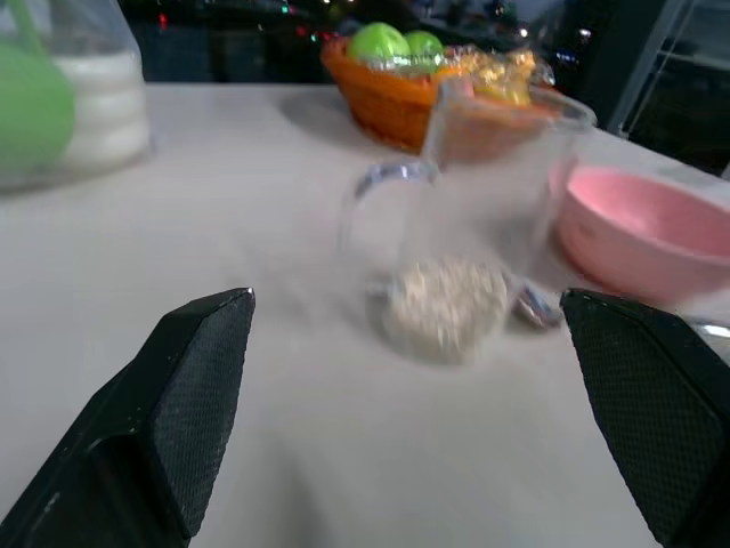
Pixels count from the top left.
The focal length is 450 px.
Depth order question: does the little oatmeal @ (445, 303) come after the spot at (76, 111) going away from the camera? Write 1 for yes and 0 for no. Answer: 0
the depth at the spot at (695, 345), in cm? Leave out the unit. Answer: 6.9
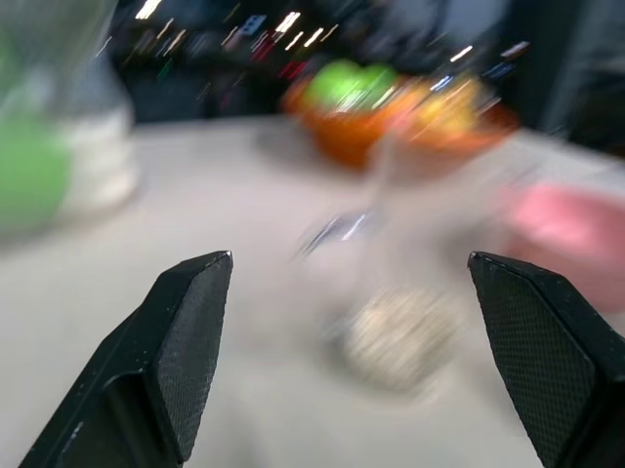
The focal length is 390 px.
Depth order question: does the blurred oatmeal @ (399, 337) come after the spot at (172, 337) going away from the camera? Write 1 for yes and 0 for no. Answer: 1
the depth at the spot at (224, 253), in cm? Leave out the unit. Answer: 9.9
